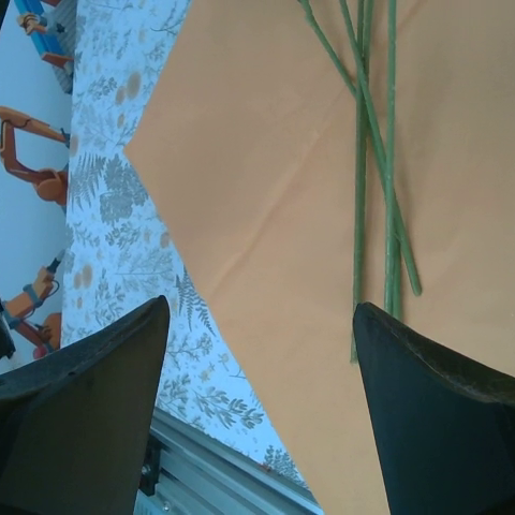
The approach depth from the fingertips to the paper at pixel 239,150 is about 27.7 cm.
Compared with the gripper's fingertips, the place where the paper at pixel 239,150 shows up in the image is higher.
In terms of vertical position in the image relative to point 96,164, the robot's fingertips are further down.
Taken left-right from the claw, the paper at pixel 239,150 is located 2.5 cm to the left.
